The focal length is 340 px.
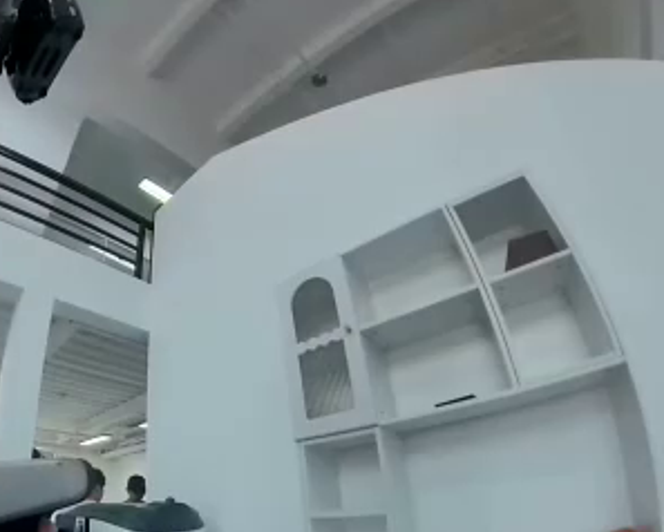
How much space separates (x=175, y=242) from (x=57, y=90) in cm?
178.0

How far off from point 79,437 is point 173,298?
10.631 ft

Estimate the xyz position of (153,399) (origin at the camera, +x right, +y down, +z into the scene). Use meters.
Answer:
(-1.010, 0.734, 1.638)

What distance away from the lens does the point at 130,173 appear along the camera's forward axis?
3.15 m

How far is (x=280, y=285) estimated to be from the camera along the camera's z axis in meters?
1.31

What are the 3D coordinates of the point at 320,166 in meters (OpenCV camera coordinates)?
(-0.046, -0.523, 1.881)

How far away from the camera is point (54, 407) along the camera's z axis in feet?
8.34

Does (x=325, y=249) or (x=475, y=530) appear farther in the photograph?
(x=325, y=249)

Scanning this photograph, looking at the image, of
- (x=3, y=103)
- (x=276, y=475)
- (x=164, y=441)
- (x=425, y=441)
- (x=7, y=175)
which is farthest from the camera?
(x=3, y=103)

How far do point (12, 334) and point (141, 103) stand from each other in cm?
267.2

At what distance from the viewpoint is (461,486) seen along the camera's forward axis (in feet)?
2.94

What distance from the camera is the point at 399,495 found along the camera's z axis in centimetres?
84.9

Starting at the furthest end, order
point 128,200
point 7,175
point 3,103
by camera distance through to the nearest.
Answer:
point 128,200 → point 3,103 → point 7,175

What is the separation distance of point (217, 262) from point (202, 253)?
0.19 meters

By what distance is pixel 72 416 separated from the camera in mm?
2760

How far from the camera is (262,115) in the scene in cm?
395.0

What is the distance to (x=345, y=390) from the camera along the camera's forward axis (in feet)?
3.34

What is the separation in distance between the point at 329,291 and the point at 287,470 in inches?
27.48

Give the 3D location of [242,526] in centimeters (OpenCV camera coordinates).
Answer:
(-30.6, 104.2, 106.2)

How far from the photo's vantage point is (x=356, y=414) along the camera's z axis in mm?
942

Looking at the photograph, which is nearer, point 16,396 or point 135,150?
point 16,396

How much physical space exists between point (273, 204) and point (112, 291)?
3.572 ft

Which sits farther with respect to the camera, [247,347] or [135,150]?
[135,150]
